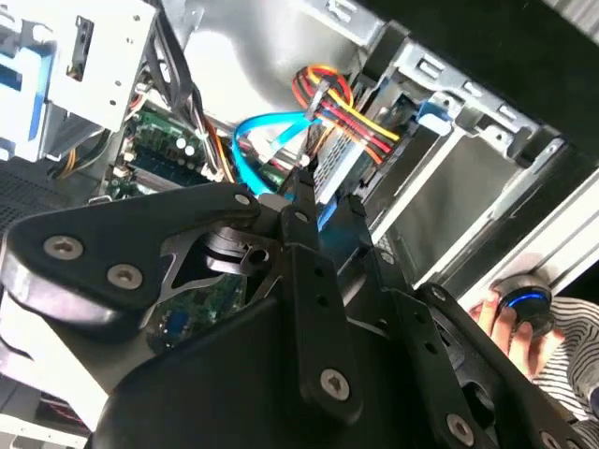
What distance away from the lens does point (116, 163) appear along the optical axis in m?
0.33

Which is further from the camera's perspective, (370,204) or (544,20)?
(370,204)

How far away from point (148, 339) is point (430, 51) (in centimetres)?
15.4

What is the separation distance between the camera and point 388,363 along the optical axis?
0.08 m

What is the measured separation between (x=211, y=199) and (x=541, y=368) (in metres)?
0.53

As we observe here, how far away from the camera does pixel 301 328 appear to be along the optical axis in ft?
0.23

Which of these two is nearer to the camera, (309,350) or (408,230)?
(309,350)

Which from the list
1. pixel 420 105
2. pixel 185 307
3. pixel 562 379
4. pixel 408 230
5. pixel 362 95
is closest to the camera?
pixel 420 105

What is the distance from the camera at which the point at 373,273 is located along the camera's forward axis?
0.367ft

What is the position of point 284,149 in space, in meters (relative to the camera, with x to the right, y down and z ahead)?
(-0.012, -0.070, 0.352)

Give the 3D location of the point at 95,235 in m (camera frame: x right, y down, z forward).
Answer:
(-0.041, 0.003, 0.074)

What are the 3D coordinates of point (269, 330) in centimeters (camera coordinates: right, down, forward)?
(-0.6, 2.2, 7.7)

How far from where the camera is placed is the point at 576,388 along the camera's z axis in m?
0.72

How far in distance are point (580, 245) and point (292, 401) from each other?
0.50 meters

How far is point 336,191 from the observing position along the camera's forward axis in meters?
0.22

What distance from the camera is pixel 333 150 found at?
0.25m

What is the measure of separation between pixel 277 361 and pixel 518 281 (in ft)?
1.53

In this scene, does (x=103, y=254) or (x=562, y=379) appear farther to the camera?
(x=562, y=379)

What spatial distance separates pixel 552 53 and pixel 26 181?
0.38 meters

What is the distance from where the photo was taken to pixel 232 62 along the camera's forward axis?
0.32 meters

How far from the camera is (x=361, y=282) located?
0.381 ft

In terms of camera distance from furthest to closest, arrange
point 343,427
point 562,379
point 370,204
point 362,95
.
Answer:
1. point 562,379
2. point 362,95
3. point 370,204
4. point 343,427

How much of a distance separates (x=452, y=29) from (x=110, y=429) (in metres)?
0.17
